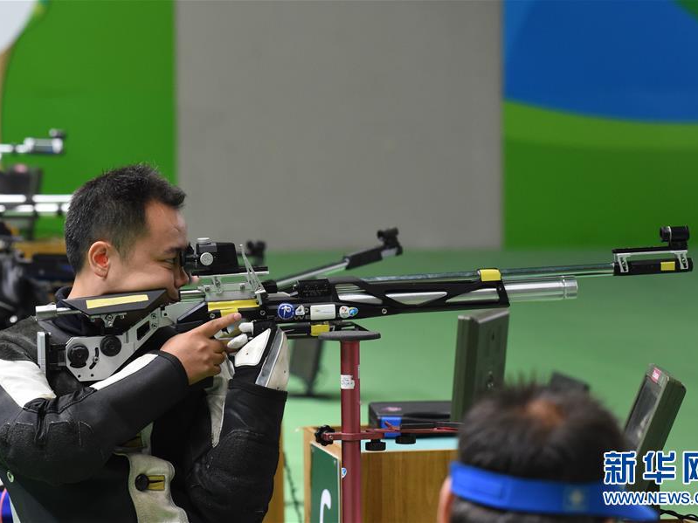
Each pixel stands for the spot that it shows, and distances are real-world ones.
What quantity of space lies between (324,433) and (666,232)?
33.7 inches

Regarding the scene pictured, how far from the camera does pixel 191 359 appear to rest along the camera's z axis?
11.2 feet

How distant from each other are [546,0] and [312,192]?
3.62 meters

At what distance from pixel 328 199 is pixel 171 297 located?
21205mm

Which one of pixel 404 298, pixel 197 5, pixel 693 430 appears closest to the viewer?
pixel 404 298

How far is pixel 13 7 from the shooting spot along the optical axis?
22.6 meters

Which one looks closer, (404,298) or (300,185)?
(404,298)

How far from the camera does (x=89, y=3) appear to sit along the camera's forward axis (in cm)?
2330

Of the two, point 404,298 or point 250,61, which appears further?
point 250,61

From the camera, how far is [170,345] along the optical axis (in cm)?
346

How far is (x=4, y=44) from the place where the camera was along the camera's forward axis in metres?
22.7

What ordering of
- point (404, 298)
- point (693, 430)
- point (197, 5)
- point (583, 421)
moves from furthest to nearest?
point (197, 5) > point (693, 430) > point (404, 298) > point (583, 421)

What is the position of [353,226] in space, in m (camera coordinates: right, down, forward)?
(0.05, -0.43, 25.02)

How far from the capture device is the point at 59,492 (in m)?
3.38

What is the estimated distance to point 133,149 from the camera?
23.8 meters

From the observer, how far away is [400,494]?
4.82m

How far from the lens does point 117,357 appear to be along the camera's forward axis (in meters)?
3.59

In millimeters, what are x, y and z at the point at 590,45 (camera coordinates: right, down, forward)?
(2866, -2556, 24361)

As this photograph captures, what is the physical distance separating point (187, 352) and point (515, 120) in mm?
22107

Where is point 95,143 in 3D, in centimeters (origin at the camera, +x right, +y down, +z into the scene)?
(-289, -135, 2348)

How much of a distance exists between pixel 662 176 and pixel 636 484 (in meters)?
21.0

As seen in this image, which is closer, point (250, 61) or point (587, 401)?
point (587, 401)

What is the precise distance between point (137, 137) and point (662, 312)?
34.3 feet
